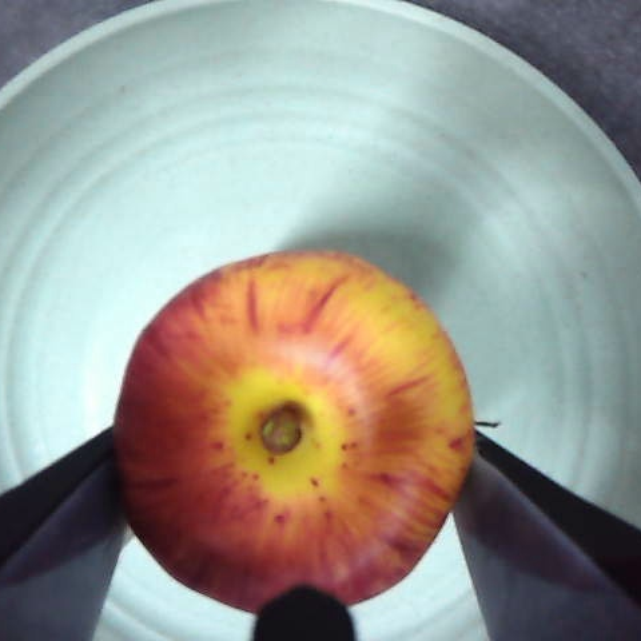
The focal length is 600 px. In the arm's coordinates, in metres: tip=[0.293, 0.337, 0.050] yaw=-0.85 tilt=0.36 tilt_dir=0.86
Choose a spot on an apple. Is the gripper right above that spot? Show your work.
Apple: pixel (291, 428)
Going straight down, the gripper lands at: (294, 434)
Gap right in the image ≈ 0.002 m
Gap up in the image ≈ 0.008 m
Image right, in the arm's axes = (cos(yaw), sin(yaw)) = (cos(-0.85), sin(-0.85)) = (0.660, -0.751)
Image up, in the arm's axes = (-sin(yaw), cos(yaw)) = (0.751, 0.660)
Move = gap right × image right + gap up × image up = 0.002 × (0.660, -0.751) + 0.008 × (0.751, 0.660) = (0.007, 0.004) m
New position = tip + move = (0.293, 0.337) + (0.007, 0.004) = (0.300, 0.341) m
Distance to move = √(0.007² + 0.004²) = 0.008 m
Lined up (within 0.02 m)? 0.008 < 0.02, so yes
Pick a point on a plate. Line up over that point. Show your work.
Plate: pixel (31, 200)
Going straight down, the gripper lands at: (294, 434)
Gap right in the image ≈ -0.069 m
Gap up in the image ≈ 0.054 m
Image right, in the arm's axes = (cos(yaw), sin(yaw)) = (cos(-0.85), sin(-0.85)) = (0.660, -0.751)
Image up, in the arm's axes = (-sin(yaw), cos(yaw)) = (0.751, 0.660)
Move = gap right × image right + gap up × image up = -0.069 × (0.660, -0.751) + 0.054 × (0.751, 0.660) = (-0.005, 0.087) m
New position = tip + move = (0.293, 0.337) + (-0.005, 0.087) = (0.288, 0.424) m
Distance to move = √((-0.005)² + 0.087²) = 0.087 m
Already lined up (within 0.02 m)? 0.087 ≥ 0.02, so no
